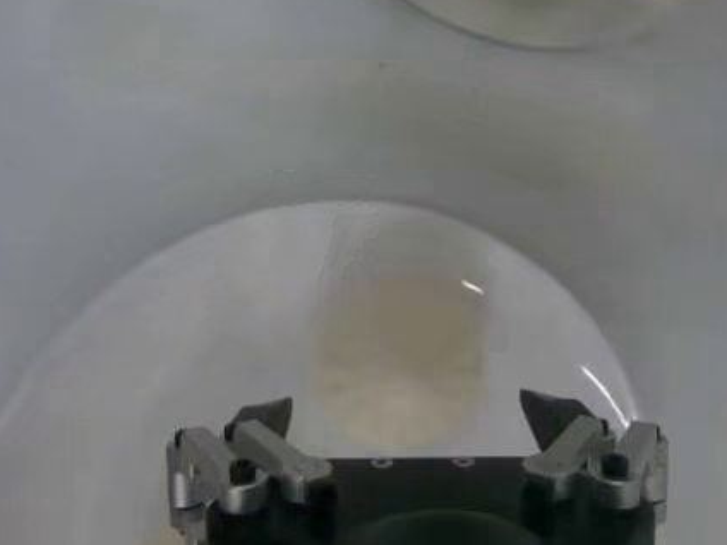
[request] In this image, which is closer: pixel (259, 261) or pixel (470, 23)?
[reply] pixel (259, 261)
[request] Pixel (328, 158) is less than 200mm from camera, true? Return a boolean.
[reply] False
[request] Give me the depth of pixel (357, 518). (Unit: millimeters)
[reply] 141
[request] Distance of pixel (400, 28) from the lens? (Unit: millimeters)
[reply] 288
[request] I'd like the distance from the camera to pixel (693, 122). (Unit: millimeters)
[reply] 320
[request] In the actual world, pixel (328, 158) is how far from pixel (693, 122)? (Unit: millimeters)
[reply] 215
